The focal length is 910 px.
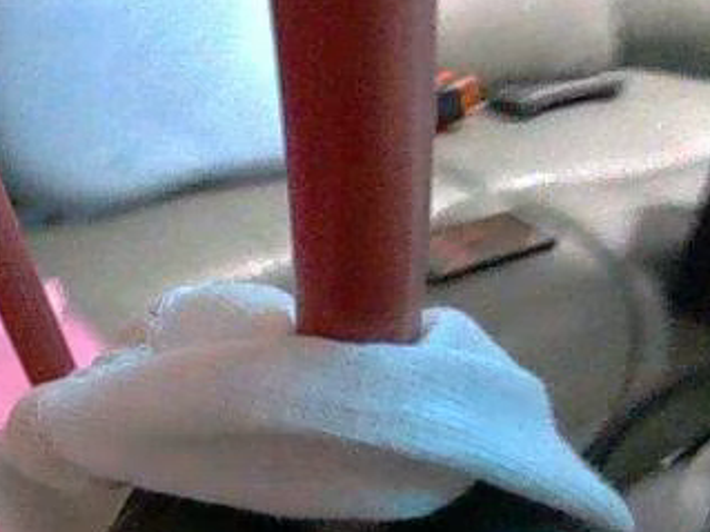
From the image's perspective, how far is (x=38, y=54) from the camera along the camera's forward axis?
3.195 feet

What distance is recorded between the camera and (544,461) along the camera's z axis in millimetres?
65

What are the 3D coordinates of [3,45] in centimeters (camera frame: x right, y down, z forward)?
(-38.7, -24.3, 96.9)

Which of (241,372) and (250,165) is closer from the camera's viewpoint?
(241,372)

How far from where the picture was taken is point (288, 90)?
0.061 m

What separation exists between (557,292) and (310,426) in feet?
2.856

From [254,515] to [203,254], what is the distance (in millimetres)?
875

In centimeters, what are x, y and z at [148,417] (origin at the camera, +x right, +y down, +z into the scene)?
(-1.5, 1.1, 6.5)

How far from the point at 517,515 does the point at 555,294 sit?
86.3cm

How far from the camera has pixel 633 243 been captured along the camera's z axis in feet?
3.274

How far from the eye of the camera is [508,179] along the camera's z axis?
44.45 inches

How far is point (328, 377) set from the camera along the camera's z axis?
62 millimetres

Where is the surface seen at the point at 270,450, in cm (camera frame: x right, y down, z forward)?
(-0.6, 1.3, 6.2)

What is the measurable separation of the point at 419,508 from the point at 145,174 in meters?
0.980

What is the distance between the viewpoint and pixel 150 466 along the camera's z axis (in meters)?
0.065

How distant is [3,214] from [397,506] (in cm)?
11.2

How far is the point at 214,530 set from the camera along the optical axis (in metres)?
0.060

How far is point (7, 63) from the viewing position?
966mm

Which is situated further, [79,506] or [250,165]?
[250,165]
